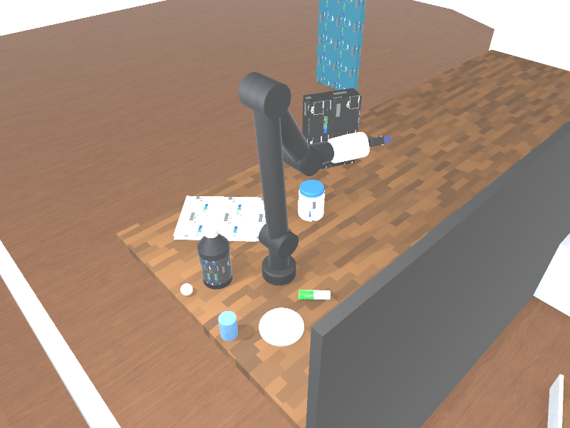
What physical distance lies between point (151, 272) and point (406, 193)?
73.7 cm

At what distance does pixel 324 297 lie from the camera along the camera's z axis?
3.283 feet

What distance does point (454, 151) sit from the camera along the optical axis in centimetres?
149.2

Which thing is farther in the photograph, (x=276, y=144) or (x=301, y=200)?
(x=301, y=200)

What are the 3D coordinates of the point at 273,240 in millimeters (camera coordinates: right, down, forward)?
(-24, 57, 973)

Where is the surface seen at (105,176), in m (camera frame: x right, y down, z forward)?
(-1.021, -0.213, 2.585)

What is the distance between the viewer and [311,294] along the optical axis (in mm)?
1001

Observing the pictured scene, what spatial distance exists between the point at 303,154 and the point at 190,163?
187.2 cm

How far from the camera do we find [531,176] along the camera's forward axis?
91.3cm

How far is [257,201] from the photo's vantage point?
1269mm

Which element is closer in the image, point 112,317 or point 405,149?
point 405,149

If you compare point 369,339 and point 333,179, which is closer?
point 369,339

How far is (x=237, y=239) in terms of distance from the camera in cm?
116.1

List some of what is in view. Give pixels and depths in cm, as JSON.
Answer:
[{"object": "book", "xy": [223, 214], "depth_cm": 122.6}, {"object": "cylinder", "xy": [228, 325], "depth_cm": 89.9}, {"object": "bottle", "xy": [214, 259], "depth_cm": 97.7}, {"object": "coaster", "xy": [281, 327], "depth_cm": 95.2}]

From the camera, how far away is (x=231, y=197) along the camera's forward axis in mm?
1284

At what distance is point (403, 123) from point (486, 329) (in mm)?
755

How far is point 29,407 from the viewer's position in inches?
60.34

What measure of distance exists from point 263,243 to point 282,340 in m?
0.211
